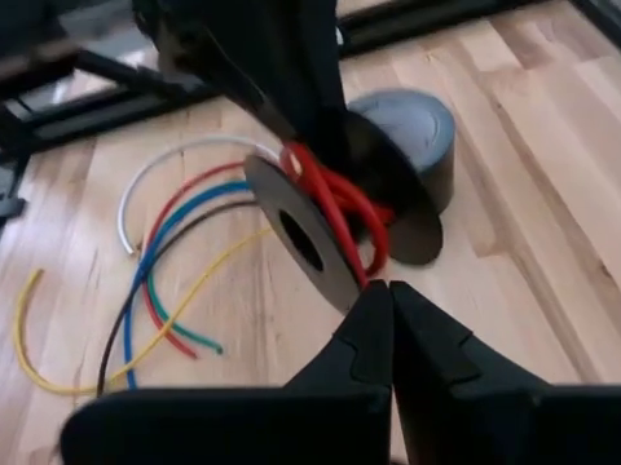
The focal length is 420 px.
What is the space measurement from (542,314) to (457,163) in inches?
6.44

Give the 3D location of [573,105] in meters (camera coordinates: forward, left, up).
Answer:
(0.389, -0.261, 0.126)

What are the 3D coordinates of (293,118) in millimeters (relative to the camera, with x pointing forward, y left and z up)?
(150, 6, 41)

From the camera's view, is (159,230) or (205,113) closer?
(159,230)

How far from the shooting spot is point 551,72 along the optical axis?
42.0 centimetres

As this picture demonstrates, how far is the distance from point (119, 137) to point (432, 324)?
574 millimetres

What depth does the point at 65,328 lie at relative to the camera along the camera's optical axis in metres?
0.41

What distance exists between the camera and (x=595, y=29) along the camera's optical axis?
437 mm

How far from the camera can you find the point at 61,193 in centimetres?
53.2

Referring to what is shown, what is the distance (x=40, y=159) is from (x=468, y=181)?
0.55 m

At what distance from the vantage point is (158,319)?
1.259ft

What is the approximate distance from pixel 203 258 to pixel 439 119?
25.1cm

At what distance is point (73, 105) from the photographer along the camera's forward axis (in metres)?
0.60

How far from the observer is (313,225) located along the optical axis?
137 mm

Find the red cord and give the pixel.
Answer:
(356, 246)

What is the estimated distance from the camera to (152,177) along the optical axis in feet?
1.65

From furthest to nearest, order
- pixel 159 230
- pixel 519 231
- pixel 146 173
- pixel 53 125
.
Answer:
pixel 53 125 → pixel 146 173 → pixel 159 230 → pixel 519 231

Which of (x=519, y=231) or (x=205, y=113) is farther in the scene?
(x=205, y=113)
